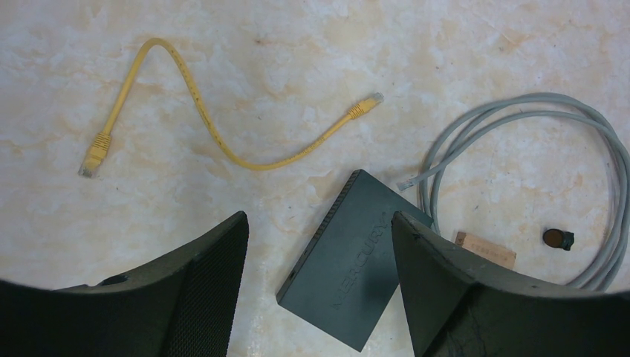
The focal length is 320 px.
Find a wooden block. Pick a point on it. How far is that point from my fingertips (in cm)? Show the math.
Where the fingertips would meet: pixel (320, 220), depth ≈ 14.9 cm
Wooden block: pixel (491, 248), depth ≈ 37.5 cm
Forward = object depth - fingertip depth = 37.5 - 14.9 = 22.6 cm
Right of the fingertips ≈ 20.1 cm
Down from the fingertips ≈ 6.3 cm
Straight-line distance = √(forward² + right² + down²) = √(22.6² + 20.1² + 6.3²) = 30.9 cm
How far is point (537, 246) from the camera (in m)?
0.41
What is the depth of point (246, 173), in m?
0.33
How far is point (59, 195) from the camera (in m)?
0.29
